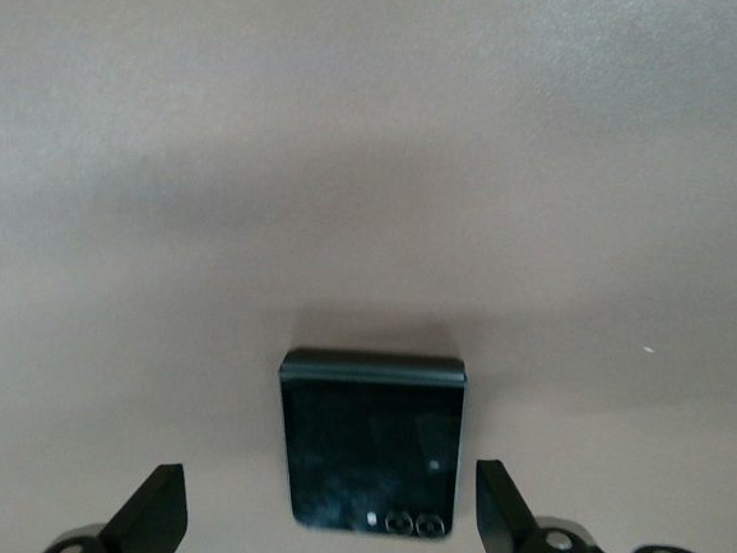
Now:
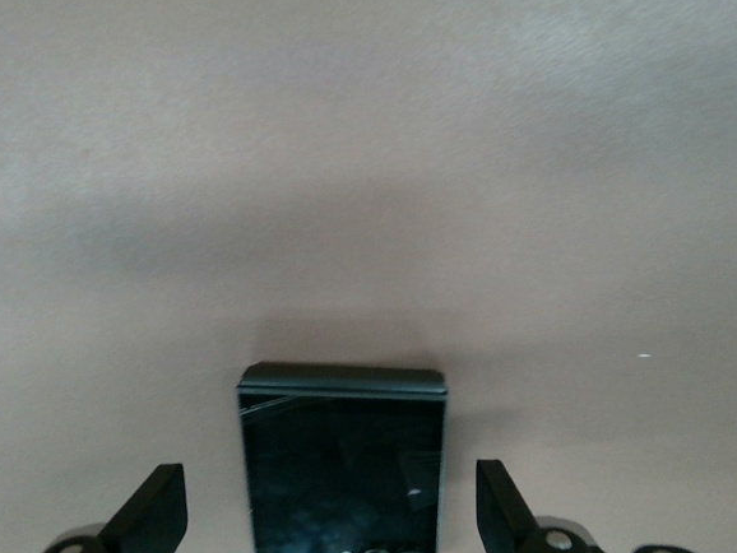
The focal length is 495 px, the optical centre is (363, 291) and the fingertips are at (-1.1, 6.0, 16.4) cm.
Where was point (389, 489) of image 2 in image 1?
[411, 461]
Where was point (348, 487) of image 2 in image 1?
[376, 458]
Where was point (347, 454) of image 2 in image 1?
[375, 428]
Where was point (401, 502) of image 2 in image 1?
[422, 472]
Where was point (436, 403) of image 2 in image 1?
[457, 389]
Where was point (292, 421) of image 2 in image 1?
[327, 400]
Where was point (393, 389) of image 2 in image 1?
[418, 375]
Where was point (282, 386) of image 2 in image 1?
[319, 371]
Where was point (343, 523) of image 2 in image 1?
[370, 489]
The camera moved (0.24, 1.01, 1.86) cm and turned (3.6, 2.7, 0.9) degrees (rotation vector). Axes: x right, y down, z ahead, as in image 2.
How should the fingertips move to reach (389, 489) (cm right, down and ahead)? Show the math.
In image 1: (411, 461)
Lens distortion: small
Without the rotation = (411, 461) rotated by (-3.6, -2.7, -0.9) degrees = (391, 495)
Parallax in y = 495 - 489 = 6 px, too small to triangulate
Estimated depth ≈ 17.4 cm
Right of the camera = (x - centre x) · depth / focal length = (389 - 363) · 17.4 / 495 = 0.9 cm
Down from the camera = (y - centre y) · depth / focal length = (489 - 291) · 17.4 / 495 = 7.0 cm
From the fingertips = (right, down, depth) - fingertips = (0.9, 7.0, 17.4) - (-1.1, 6.0, 16.4) = (2.0, 1.0, 1.0) cm
Between the fingers? maybe
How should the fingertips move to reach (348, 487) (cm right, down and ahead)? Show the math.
In image 1: (376, 458)
Lens distortion: small
Without the rotation = (376, 458) rotated by (-3.6, -2.7, -0.9) degrees = (356, 493)
Parallax in x = 356 - 348 = 8 px, too small to triangulate
Estimated depth ≈ 17.5 cm
Right of the camera = (x - centre x) · depth / focal length = (348 - 363) · 17.5 / 495 = -0.5 cm
Down from the camera = (y - centre y) · depth / focal length = (487 - 291) · 17.5 / 495 = 6.9 cm
From the fingertips = (right, down, depth) - fingertips = (-0.5, 6.9, 17.5) - (-1.1, 6.0, 16.4) = (0.6, 0.9, 1.1) cm
Between the fingers? maybe
